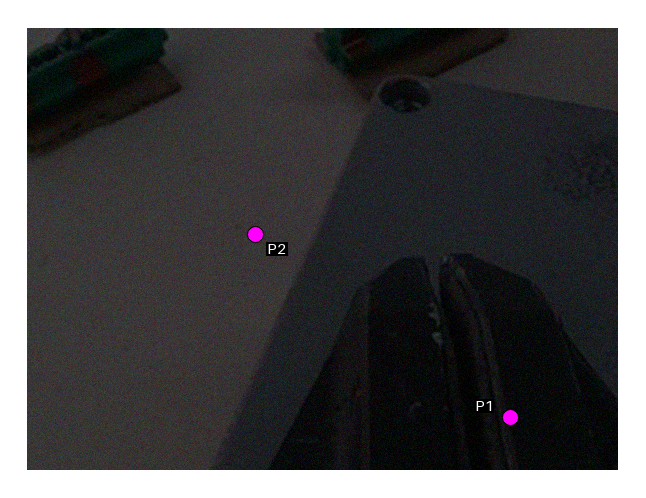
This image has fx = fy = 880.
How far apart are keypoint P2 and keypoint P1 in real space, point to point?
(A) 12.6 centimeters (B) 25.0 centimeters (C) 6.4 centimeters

(A) 12.6 centimeters

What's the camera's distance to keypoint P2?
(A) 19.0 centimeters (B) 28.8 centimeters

(A) 19.0 centimeters

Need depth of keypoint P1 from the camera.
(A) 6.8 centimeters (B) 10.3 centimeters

(A) 6.8 centimeters

